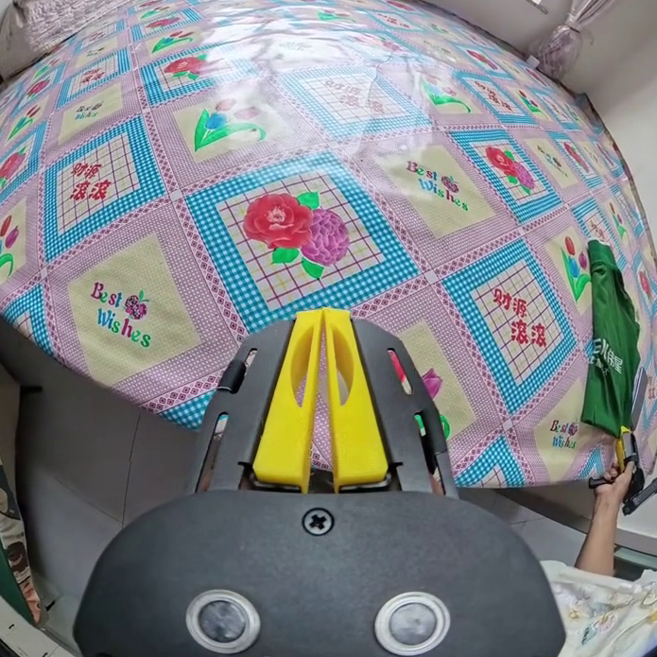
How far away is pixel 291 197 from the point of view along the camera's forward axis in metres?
0.36

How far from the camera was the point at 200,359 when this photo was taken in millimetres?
316

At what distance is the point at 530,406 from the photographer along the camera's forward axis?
380 millimetres

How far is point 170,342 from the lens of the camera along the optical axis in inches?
12.26

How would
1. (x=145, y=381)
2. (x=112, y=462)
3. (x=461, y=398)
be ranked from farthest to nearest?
(x=112, y=462) → (x=461, y=398) → (x=145, y=381)

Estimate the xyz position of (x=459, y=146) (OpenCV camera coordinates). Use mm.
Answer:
(288, -393, 451)

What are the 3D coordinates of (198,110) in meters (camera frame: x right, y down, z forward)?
(-0.252, -0.420, 0.368)

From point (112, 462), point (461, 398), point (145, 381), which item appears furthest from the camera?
point (112, 462)

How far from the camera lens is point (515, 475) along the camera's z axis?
0.36 meters

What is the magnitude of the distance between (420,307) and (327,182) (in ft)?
0.78

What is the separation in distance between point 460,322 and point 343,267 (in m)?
0.20

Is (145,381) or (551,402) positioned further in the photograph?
(551,402)

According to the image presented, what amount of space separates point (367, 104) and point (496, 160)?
1.062 feet

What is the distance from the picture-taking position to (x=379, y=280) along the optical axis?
0.36 metres

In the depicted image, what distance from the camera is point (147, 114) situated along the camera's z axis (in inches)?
13.77

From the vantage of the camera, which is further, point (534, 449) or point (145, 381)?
point (534, 449)

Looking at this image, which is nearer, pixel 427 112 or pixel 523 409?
pixel 523 409

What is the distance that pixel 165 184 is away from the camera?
33.5 cm

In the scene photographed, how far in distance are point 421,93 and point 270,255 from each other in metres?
0.58

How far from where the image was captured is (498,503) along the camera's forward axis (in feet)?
3.75

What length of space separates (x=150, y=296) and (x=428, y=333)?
39.1 cm

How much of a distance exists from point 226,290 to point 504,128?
0.82m

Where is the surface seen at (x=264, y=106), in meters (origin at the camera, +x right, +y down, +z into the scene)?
(-0.123, -0.424, 0.390)
